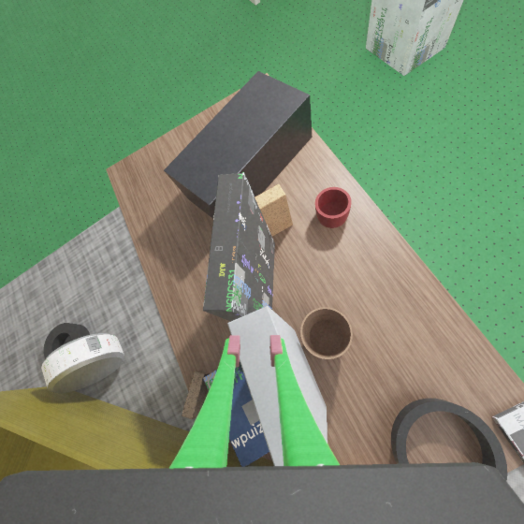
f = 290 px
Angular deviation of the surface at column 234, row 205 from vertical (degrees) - 90°
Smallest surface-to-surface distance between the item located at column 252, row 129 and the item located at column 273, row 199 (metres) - 0.042 m
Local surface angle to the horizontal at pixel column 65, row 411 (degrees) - 90°
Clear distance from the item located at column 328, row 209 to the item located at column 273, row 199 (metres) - 0.034 m
